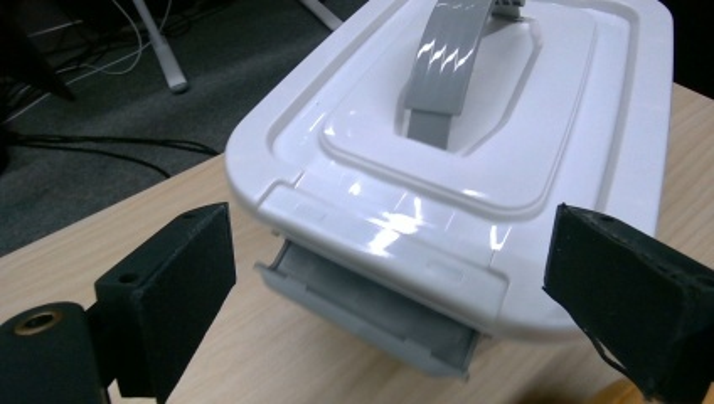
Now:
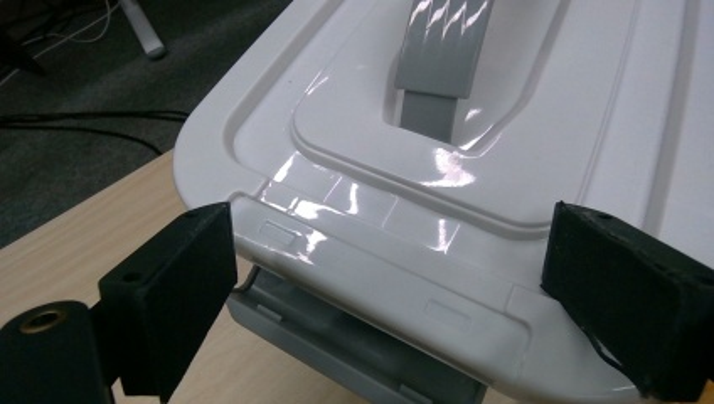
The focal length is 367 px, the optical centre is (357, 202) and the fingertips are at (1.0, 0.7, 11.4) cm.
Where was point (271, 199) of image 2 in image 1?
[305, 187]
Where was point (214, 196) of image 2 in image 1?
[259, 184]
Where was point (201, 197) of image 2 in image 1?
[248, 186]
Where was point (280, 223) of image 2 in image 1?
[312, 205]
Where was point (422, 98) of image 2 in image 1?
[425, 116]
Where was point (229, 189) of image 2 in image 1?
[272, 179]
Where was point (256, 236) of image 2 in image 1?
[292, 214]
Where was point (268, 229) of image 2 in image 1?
[302, 210]
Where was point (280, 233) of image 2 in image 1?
[312, 212]
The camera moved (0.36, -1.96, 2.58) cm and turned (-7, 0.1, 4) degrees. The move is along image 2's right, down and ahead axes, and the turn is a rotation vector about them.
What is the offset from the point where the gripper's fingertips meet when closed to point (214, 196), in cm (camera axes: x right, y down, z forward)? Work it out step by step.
Match in image 1: (259, 184)
Lens distortion: small
Corrected for the turn = (259, 184) rotated by (7, -0.1, -4) degrees = (254, 146)
Shift in y = 146 - 196 = -50 px
Pixels from centre = 146 - 202 = -56 px
Depth = (focal length * move down - pixels from centre * move ahead) / shift = (367 * (-1.96) - (-56) * 2.58) / (-50) = (-719.32 - (-144.48)) / (-50) = -574.84 / (-50) = 11.5 cm
Right of the camera = (x - centre x) * depth / focal length = (214 - 357) * 11.5 / 367 = -4.5 cm
Down from the camera = (y - centre y) * depth / focal length = (196 - 202) * 11.5 / 367 = -0.2 cm
Offset = (right, down, depth) - fingertips = (-4.5, -0.2, 11.5) - (1.0, 0.7, 11.4) = (-5.5, -0.9, 0.1) cm
Would closing now pinch that exact spot? no
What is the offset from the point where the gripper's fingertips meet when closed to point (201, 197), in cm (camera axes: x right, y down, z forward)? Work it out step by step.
Match in image 1: (248, 186)
Lens distortion: small
Corrected for the turn = (248, 186) rotated by (7, -0.1, -4) degrees = (244, 148)
Shift in y = 148 - 197 = -49 px
Pixels from centre = 148 - 202 = -54 px
Depth = (focal length * move down - pixels from centre * move ahead) / shift = (367 * (-1.96) - (-54) * 2.58) / (-49) = (-719.32 - (-139.32)) / (-49) = -580 / (-49) = 11.8 cm
Right of the camera = (x - centre x) * depth / focal length = (201 - 357) * 11.8 / 367 = -5.0 cm
Down from the camera = (y - centre y) * depth / focal length = (197 - 202) * 11.8 / 367 = -0.2 cm
Offset = (right, down, depth) - fingertips = (-5.0, -0.2, 11.8) - (1.0, 0.7, 11.4) = (-6.0, -0.9, 0.4) cm
Would closing now pinch that exact spot? no
